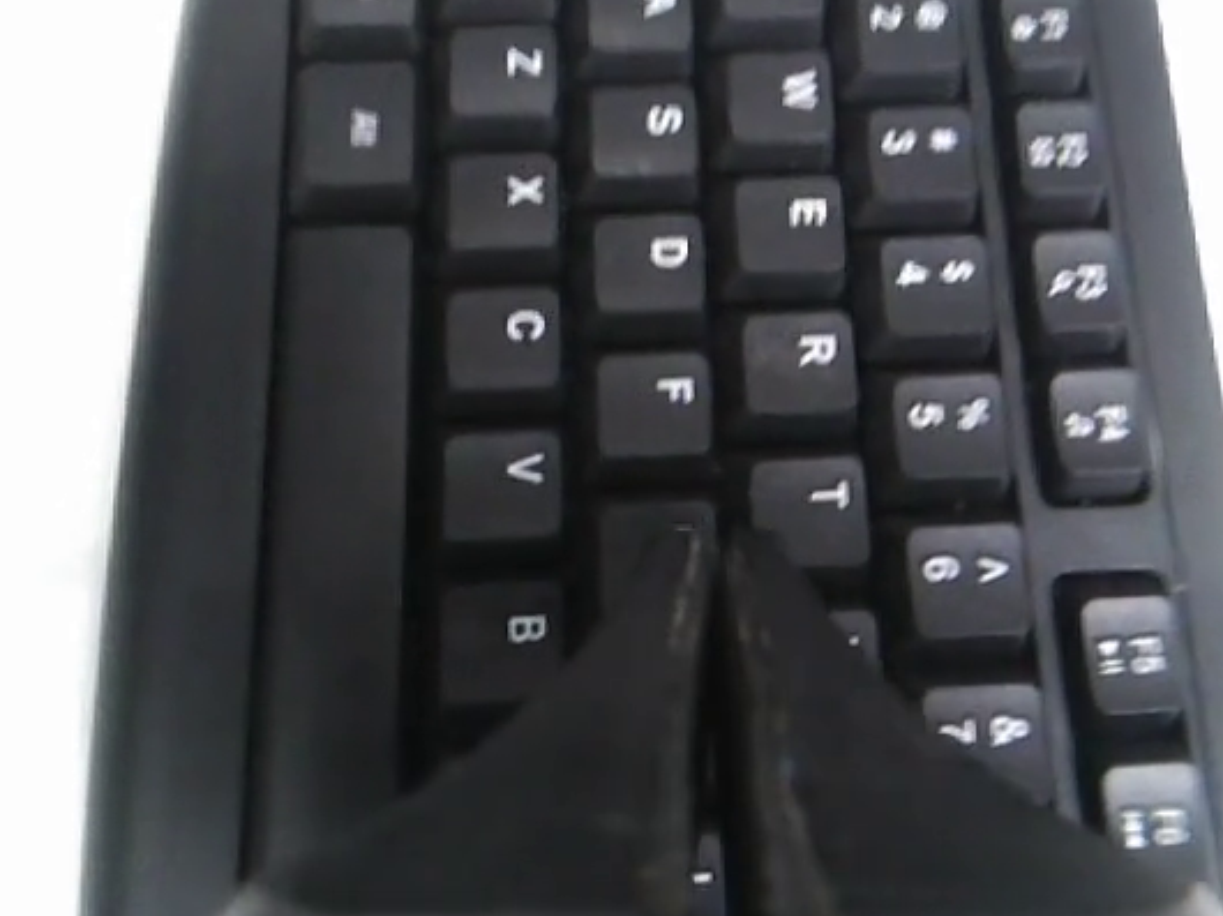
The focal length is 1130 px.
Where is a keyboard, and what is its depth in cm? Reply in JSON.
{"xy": [621, 192], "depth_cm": 15.3}
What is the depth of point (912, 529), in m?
0.141
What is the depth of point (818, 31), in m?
0.161
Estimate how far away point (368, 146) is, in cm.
15.3
